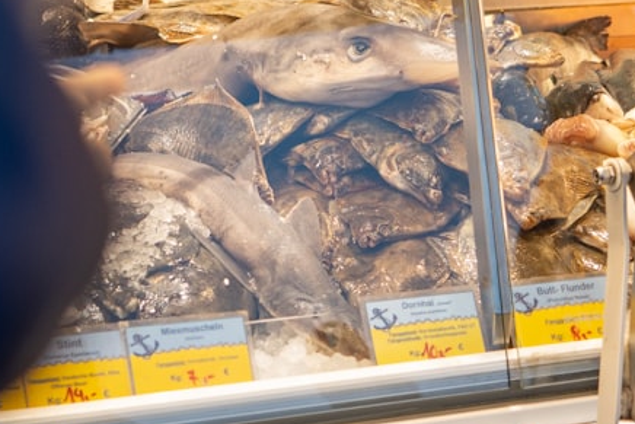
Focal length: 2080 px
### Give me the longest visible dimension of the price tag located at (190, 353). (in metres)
0.11

